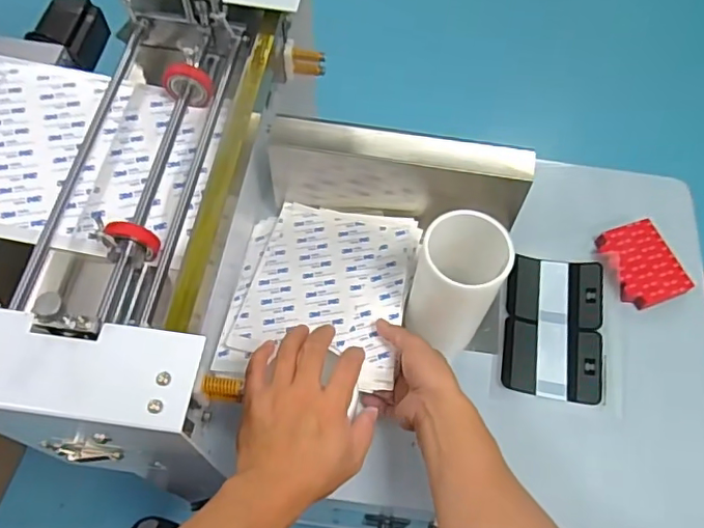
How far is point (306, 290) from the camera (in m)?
0.67
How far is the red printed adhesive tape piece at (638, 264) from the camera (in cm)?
75.3
